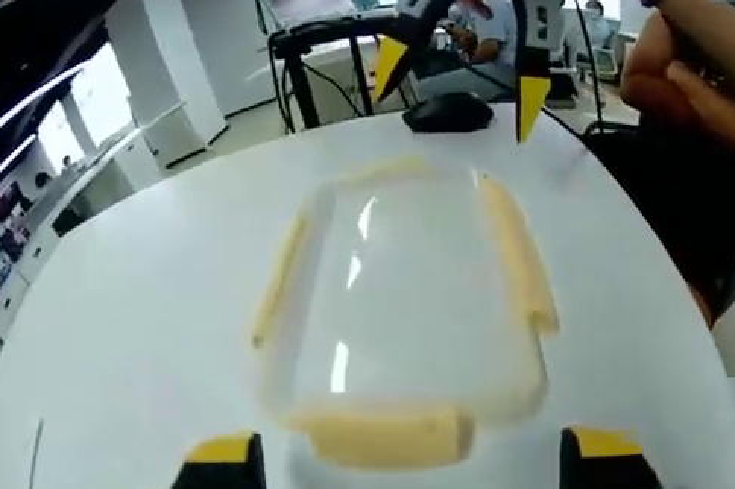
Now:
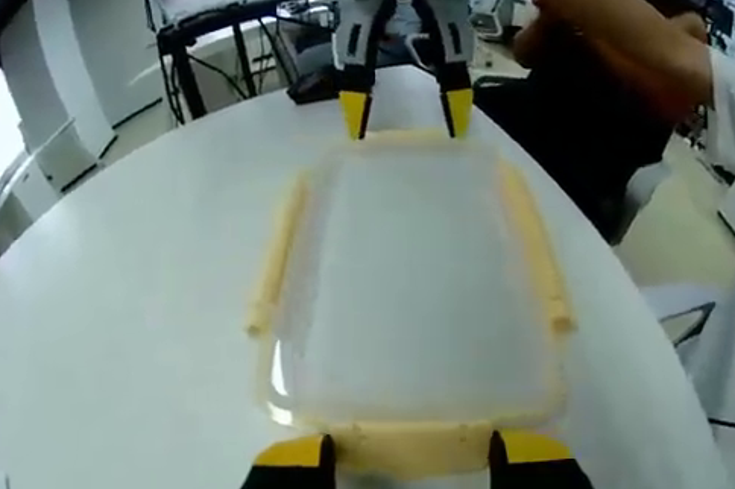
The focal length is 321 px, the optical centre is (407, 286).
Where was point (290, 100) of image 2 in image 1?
[405, 125]
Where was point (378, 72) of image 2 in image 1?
[500, 107]
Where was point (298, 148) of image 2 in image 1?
[410, 182]
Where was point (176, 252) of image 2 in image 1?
[262, 275]
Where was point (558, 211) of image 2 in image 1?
[679, 304]
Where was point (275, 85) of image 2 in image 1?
[392, 107]
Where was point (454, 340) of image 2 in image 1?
[545, 449]
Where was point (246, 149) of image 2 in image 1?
[354, 174]
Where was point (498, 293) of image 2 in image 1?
[604, 400]
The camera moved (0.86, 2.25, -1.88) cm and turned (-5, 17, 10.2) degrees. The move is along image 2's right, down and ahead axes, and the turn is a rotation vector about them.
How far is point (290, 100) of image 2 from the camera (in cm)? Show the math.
In image 1: (405, 125)
Lens distortion: too large to triangulate
Estimated depth ~ 31.1 cm
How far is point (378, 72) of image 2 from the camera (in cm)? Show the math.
In image 1: (500, 107)
Lens distortion: too large to triangulate
Estimated depth ~ 35.5 cm
